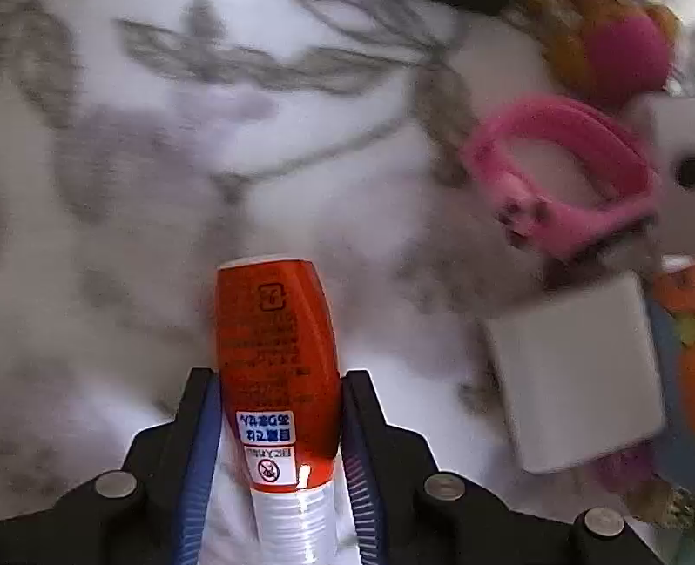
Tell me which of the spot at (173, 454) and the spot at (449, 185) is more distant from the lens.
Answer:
The spot at (449, 185).
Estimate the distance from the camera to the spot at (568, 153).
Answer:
Around 0.162 m.
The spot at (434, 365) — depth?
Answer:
Around 0.141 m.
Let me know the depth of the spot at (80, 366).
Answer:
Around 0.117 m.
